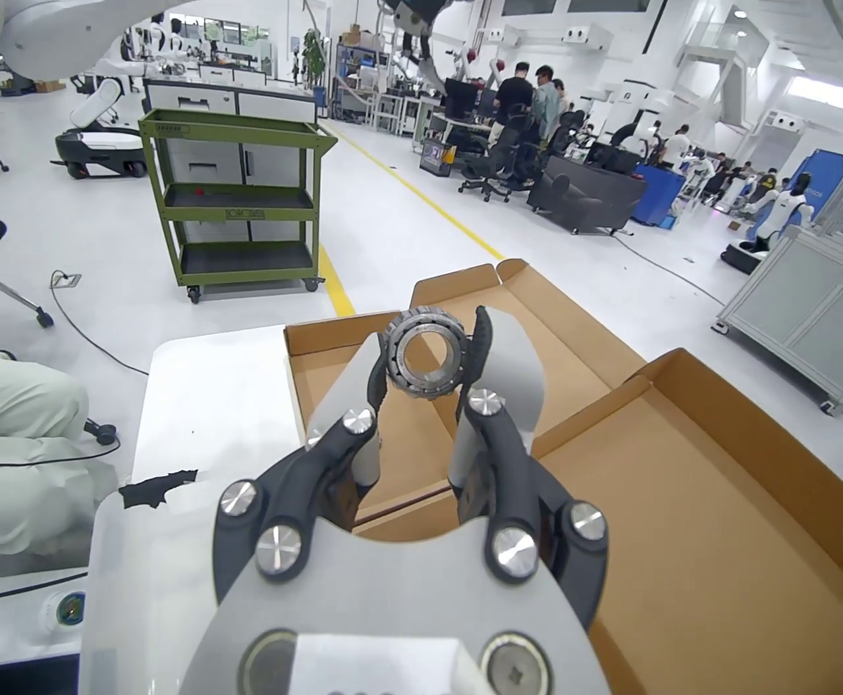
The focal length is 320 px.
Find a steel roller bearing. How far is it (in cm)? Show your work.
Pixel: (423, 319)
Opposite edges: (418, 397), (431, 307)
Span in pixels = √((431 - 418)² + (397 - 307)²) = 91 px
Physical span ≈ 3.7 cm
Depth = focal length · physical span / span in pixels = 320 · 3.7 / 91 = 13.0 cm
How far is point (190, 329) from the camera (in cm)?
132.4
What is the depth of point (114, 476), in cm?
64.9
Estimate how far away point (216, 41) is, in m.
4.116
